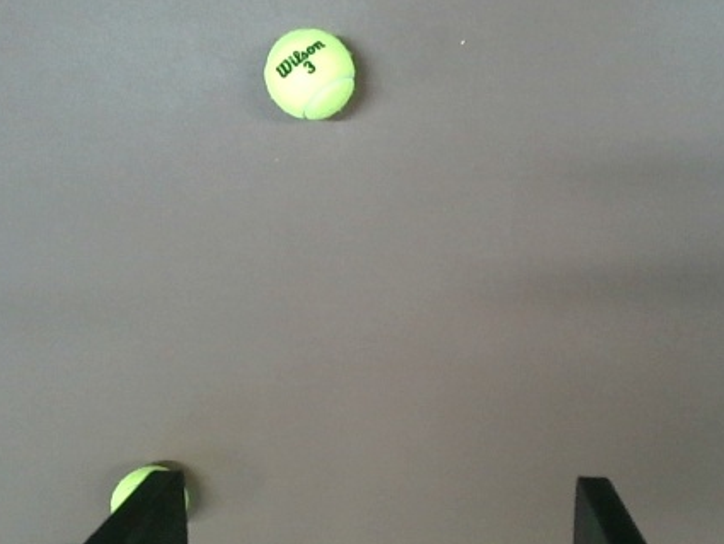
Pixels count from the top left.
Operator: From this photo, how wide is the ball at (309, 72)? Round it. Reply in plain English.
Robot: Approximately 3in.
